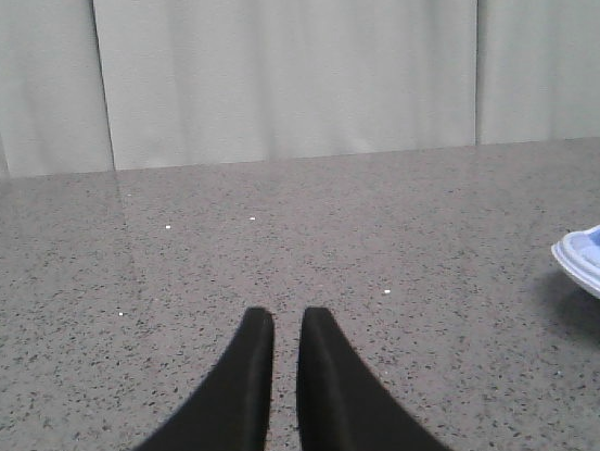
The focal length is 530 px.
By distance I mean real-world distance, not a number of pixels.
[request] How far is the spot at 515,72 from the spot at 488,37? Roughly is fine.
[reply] 5 cm
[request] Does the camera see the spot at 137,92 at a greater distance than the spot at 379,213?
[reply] Yes
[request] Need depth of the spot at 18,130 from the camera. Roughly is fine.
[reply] 61 cm
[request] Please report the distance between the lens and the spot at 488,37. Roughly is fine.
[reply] 61 cm
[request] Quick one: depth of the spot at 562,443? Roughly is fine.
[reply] 23 cm
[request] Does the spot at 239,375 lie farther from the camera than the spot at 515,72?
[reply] No
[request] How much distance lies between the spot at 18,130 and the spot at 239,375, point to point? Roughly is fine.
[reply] 62 cm
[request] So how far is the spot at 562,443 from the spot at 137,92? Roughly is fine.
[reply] 53 cm
